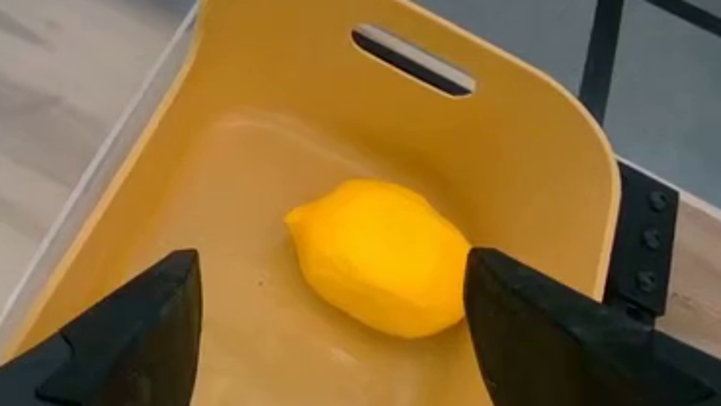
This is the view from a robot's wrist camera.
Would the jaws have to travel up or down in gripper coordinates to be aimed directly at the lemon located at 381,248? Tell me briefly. Go down.
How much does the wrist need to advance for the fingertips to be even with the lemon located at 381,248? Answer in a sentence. The along-axis distance from the fingertips to the lemon located at 381,248 works out to 3.6 in.
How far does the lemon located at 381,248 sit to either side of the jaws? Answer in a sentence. The left/right gap between the gripper fingers and the lemon located at 381,248 measures 0.9 in to the right.
